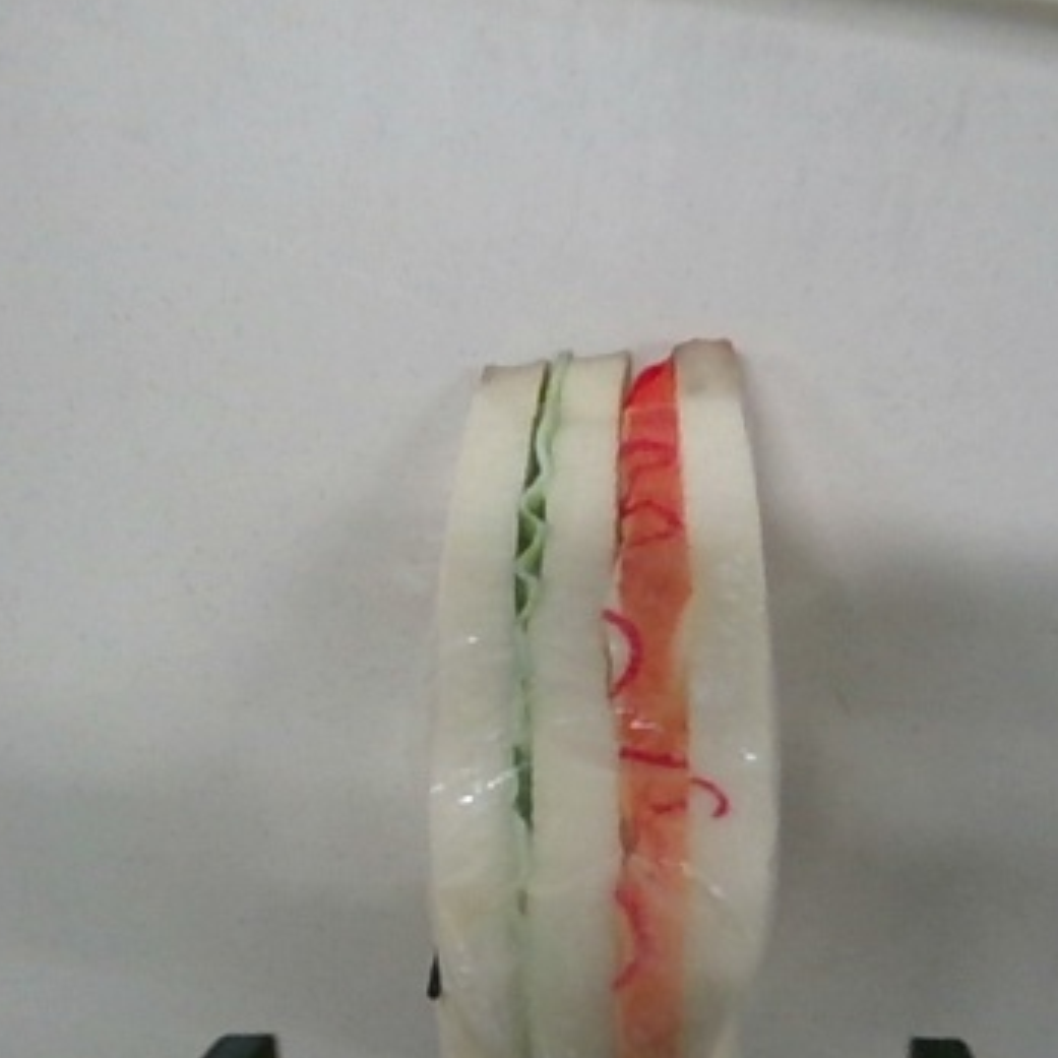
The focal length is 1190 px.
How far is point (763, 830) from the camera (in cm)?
15.8
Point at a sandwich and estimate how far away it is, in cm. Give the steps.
Pixel: (602, 852)
Edge pixels: (431, 872), (772, 872)
Span in the image = 772 - 431 = 341 px
Real span ≈ 4.5 cm
Distance from the camera = focal length × real span / span in the image = 1190 × 4.5 / 341 = 15.7 cm
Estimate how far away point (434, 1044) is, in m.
0.254
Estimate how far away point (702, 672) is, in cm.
16.7
